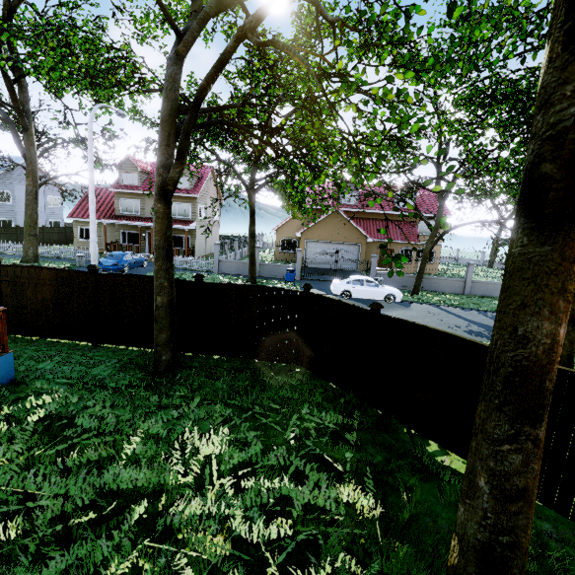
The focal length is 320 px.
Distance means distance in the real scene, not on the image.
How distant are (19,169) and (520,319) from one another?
156 feet

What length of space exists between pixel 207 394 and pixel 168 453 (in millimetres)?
2222

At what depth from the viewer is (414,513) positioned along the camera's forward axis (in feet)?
17.5

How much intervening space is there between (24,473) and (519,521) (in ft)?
21.1

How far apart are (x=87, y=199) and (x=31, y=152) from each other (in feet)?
27.5

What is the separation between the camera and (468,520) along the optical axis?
266 centimetres

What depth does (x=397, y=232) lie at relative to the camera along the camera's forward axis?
32.9m

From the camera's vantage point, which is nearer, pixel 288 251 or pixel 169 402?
pixel 169 402

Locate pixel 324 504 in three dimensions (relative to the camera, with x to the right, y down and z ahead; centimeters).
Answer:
(60, 348, 518)

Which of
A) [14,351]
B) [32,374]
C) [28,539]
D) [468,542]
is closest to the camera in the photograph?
[468,542]

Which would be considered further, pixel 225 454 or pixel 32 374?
pixel 32 374

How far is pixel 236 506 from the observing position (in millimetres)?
4703

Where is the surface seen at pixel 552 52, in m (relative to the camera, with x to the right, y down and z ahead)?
(1.87, -1.66, 2.21)

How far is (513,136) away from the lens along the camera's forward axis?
9.89 metres

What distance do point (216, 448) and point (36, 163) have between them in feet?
86.3

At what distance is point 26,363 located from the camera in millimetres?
8611

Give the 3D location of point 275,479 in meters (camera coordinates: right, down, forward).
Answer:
(-0.20, 3.14, 5.24)

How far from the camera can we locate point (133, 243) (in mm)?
30500

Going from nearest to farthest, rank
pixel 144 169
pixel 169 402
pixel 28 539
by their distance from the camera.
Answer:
1. pixel 28 539
2. pixel 169 402
3. pixel 144 169

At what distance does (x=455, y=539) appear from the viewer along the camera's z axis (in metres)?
2.81

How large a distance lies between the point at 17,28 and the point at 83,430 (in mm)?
10846

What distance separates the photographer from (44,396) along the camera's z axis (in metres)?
6.93

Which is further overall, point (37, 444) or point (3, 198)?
point (3, 198)
